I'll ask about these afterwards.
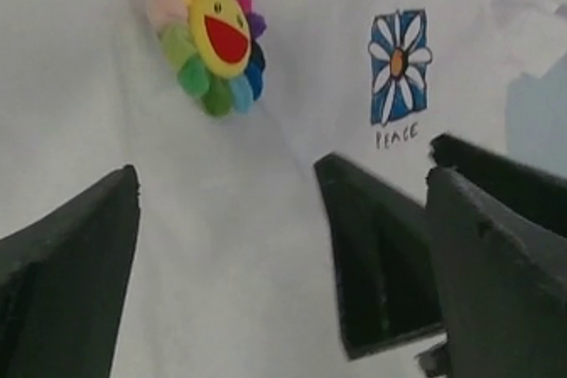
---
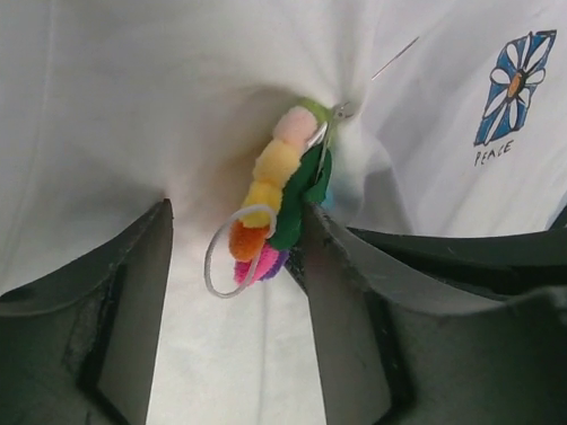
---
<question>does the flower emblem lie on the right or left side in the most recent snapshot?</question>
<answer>Right</answer>
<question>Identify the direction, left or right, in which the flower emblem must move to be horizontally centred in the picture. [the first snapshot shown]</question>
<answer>Left</answer>
